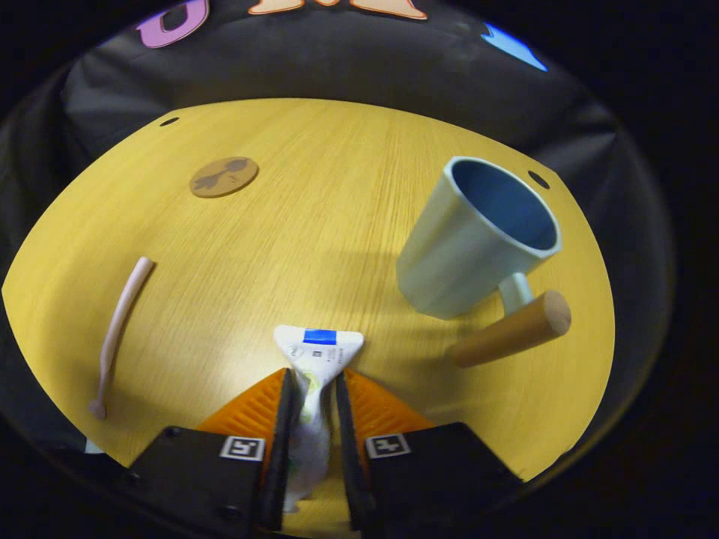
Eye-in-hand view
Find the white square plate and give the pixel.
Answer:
Not in this picture.
I'd like the distance from the camera to the wooden handle. Give it in millimetres.
Answer:
Around 91 mm.
Which object, the surface at (154, 233) or the surface at (282, 423), has more distance to the camera?
Answer:
The surface at (154, 233).
Of the yellow desktop located at (312, 224) and the surface at (446, 278), is the latter farther from the camera? Reply YES or NO.
Answer:
NO.
